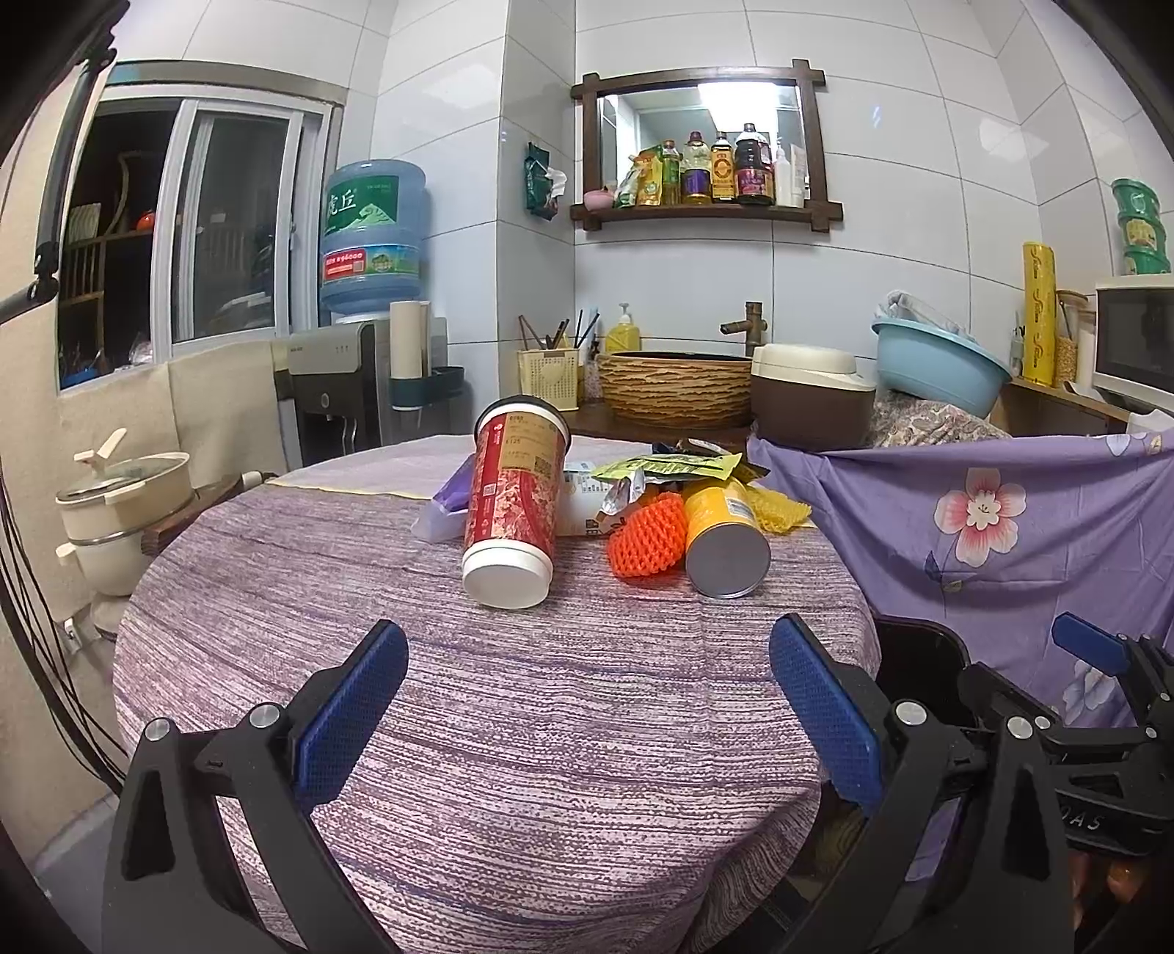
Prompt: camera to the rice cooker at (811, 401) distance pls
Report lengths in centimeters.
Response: 69.2 cm

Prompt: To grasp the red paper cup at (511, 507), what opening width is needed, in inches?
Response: 2.6 in

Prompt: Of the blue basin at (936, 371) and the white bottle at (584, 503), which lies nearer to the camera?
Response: the white bottle

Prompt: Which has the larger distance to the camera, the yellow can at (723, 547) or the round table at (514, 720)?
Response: the yellow can

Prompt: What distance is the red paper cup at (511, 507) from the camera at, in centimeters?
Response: 31.8 cm

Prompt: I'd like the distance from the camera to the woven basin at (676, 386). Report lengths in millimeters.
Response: 846 mm

